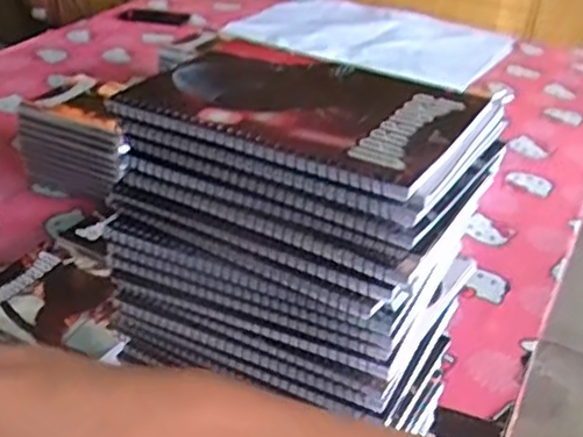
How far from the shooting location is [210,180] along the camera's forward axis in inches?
17.45

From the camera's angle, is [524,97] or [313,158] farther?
[524,97]

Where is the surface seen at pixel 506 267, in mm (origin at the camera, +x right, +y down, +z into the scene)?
(300, 69, 1065)

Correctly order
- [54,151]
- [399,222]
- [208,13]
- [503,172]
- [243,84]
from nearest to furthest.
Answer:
[399,222], [243,84], [54,151], [503,172], [208,13]

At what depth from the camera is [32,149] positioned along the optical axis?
3.764 ft

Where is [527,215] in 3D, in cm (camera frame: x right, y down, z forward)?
(37.8, -0.5, 122.2)

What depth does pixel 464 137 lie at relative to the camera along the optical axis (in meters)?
0.442

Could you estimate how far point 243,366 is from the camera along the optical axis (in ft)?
1.603

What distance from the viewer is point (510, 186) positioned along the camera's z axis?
130.1 cm

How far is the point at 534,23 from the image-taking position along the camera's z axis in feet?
7.021

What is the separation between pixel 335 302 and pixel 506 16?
1.967 m

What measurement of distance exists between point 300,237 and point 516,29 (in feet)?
6.555

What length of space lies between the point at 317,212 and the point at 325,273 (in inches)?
1.40

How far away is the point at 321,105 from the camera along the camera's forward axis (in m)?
0.464

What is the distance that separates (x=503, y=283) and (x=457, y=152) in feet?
2.101

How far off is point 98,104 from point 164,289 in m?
0.759

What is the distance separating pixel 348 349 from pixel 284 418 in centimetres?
13.7

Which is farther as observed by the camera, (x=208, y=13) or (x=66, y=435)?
(x=208, y=13)

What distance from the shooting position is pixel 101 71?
5.357 feet

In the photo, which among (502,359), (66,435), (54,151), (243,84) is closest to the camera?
(66,435)

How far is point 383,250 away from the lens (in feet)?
1.327

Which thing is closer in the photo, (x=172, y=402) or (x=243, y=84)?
(x=172, y=402)

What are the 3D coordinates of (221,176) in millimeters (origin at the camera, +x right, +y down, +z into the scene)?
(-40, -25, 437)
